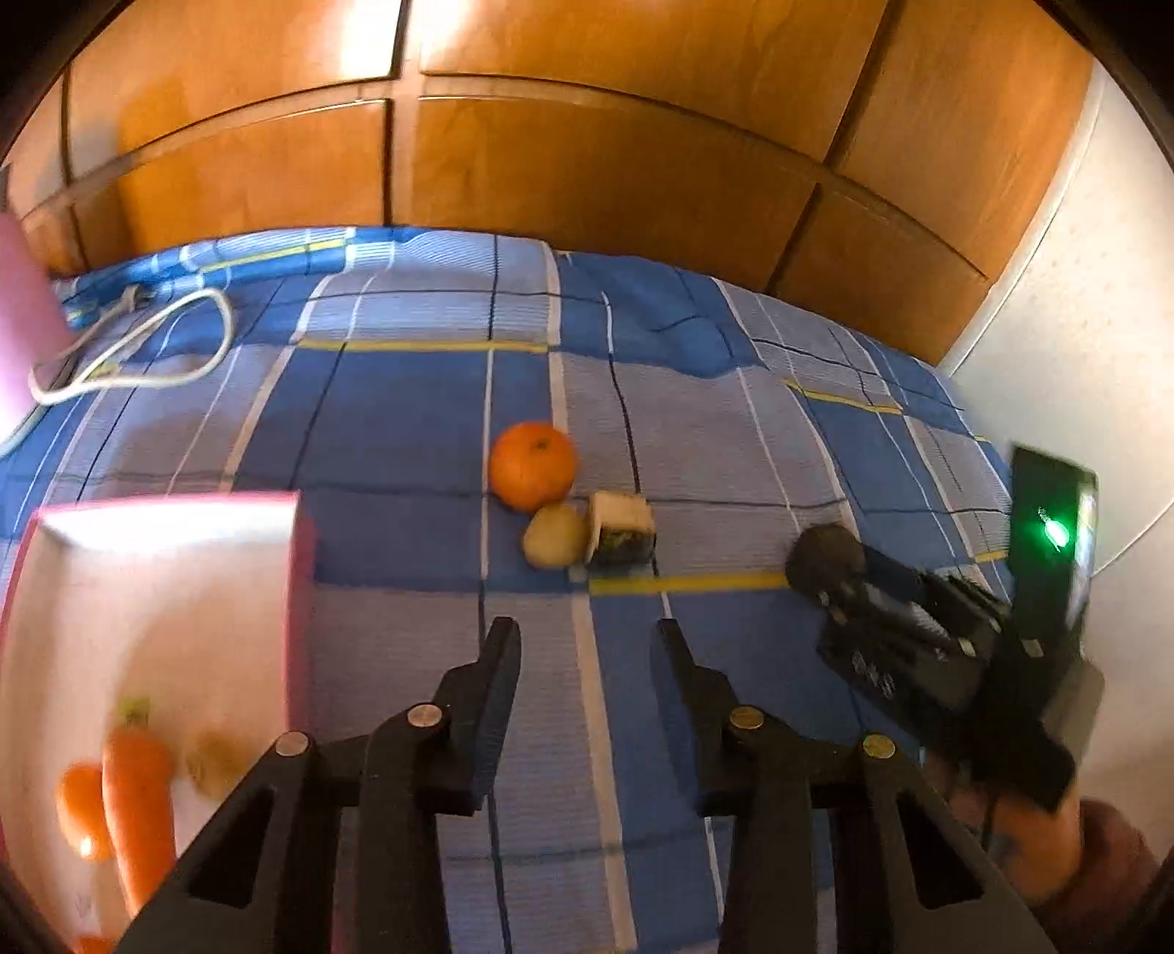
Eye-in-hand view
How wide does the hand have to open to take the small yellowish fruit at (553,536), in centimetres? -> 2.7 centimetres
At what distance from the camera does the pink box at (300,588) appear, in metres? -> 0.142 metres
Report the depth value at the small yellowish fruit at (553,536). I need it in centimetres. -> 18.2 centimetres
